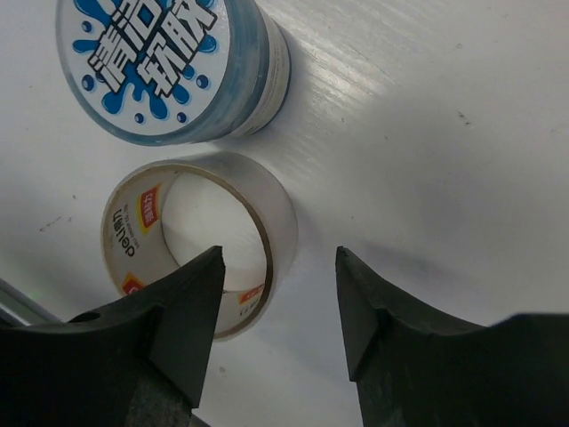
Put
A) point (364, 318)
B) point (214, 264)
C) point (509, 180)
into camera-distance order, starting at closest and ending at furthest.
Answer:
point (364, 318) < point (214, 264) < point (509, 180)

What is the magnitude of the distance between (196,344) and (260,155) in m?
0.100

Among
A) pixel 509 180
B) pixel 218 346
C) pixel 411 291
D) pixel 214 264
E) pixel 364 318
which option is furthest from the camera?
pixel 218 346

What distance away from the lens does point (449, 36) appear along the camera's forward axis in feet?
0.484

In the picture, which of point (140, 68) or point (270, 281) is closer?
point (140, 68)

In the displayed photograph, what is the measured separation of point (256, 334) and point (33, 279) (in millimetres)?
158

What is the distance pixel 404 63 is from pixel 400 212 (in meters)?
0.068

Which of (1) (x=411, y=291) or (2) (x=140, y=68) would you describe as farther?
(1) (x=411, y=291)

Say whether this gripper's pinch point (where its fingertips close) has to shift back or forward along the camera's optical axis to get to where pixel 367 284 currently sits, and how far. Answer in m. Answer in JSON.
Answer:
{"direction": "back", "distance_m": 0.049}

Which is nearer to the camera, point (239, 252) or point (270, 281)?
point (270, 281)

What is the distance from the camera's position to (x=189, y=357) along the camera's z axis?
0.100 meters

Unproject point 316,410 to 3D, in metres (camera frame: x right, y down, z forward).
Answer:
(0.014, 0.120, 0.208)

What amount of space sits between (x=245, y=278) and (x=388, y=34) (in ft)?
0.465

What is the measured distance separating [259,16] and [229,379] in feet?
0.654

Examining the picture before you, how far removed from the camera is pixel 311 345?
0.198 metres

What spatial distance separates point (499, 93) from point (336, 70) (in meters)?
0.071

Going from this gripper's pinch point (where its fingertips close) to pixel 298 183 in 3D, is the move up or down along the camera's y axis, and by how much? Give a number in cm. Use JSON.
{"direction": "up", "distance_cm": 3.3}

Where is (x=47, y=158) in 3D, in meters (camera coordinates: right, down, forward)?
(-0.146, -0.031, 0.206)

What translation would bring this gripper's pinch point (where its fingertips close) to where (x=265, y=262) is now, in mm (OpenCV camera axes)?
(-9, 9, 43)

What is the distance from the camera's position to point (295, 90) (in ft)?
0.545

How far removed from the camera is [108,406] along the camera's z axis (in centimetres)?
6.2

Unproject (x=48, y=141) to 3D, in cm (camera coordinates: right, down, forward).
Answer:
(-14.3, -4.1, 20.3)

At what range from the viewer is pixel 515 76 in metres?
0.146

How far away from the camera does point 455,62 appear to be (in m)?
0.149

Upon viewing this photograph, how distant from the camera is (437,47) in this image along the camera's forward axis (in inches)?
5.87

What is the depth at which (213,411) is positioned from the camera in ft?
0.741

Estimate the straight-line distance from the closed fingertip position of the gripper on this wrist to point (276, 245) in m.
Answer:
0.006
